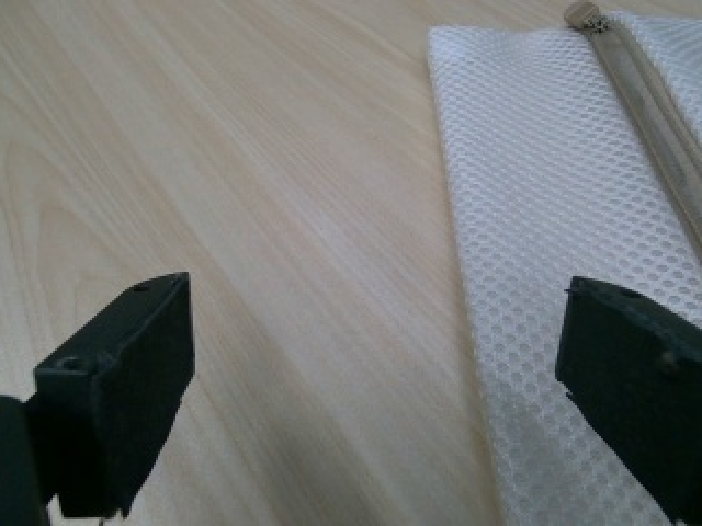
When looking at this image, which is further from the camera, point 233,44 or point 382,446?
point 233,44

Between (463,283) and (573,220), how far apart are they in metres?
0.041

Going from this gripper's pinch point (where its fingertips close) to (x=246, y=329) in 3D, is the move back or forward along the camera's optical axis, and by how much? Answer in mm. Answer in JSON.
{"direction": "forward", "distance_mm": 23}

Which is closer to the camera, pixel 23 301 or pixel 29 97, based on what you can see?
pixel 23 301

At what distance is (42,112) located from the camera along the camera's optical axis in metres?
0.192

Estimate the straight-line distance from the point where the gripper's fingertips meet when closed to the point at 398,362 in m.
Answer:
0.029

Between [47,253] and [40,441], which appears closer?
[40,441]

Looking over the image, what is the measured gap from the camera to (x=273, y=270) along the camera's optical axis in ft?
0.485

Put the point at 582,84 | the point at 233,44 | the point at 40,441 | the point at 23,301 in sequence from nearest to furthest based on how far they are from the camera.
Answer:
the point at 40,441
the point at 23,301
the point at 582,84
the point at 233,44

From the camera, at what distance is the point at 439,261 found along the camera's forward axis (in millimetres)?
150

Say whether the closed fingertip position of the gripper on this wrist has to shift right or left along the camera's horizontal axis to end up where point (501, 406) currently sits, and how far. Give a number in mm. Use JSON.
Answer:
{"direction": "right", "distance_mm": 34}

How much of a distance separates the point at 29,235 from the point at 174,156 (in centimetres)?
5.6

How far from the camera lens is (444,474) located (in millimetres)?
115

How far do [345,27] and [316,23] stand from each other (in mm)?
15

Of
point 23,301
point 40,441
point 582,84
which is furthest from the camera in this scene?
point 582,84

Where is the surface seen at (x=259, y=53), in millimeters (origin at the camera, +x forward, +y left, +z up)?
(214, 41, 95)

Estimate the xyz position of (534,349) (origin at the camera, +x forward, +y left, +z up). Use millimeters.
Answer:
(128, -48, -23)

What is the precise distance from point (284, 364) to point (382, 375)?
2.7 centimetres

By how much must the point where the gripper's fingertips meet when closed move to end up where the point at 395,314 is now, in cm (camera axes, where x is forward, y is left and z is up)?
(2.7, -0.9, -0.8)

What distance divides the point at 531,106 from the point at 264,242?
111mm

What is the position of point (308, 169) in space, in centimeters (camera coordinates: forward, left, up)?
(17.2, 1.6, 3.4)

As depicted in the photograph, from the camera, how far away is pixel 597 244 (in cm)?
14.5

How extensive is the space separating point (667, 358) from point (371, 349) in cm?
7.5

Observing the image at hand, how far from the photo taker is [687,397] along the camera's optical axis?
6.7cm

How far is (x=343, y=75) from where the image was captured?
0.204 metres

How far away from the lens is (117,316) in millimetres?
73

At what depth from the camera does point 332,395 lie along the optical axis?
4.94 inches
